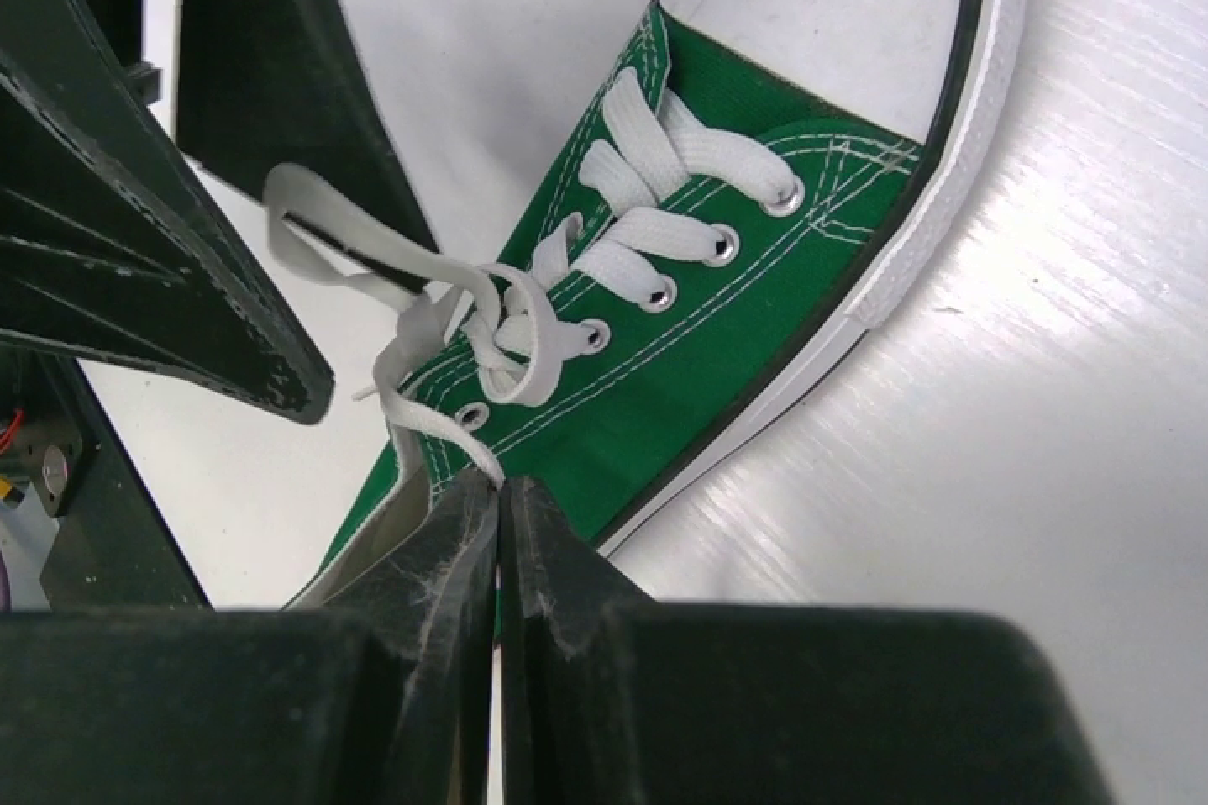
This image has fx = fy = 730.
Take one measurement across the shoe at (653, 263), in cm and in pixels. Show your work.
Physical size ~ 10.7 cm
Edges: (618, 61), (691, 480)
Size in the image = sqrt((691 - 618)**2 + (480 - 61)**2) = 425 px
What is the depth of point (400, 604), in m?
0.08
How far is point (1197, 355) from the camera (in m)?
0.15
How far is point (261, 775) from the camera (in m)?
0.03
